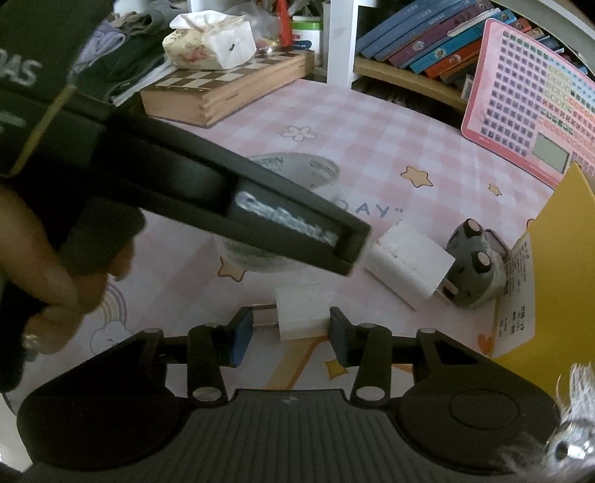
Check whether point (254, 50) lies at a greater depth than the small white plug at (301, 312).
yes
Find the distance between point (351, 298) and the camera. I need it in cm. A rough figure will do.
18cm or so.
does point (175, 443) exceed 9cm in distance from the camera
no
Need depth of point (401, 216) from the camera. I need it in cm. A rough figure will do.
Maybe 22cm.
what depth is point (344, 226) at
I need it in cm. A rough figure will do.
Around 8cm.
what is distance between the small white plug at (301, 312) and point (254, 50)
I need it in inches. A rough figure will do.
It's about 16in.
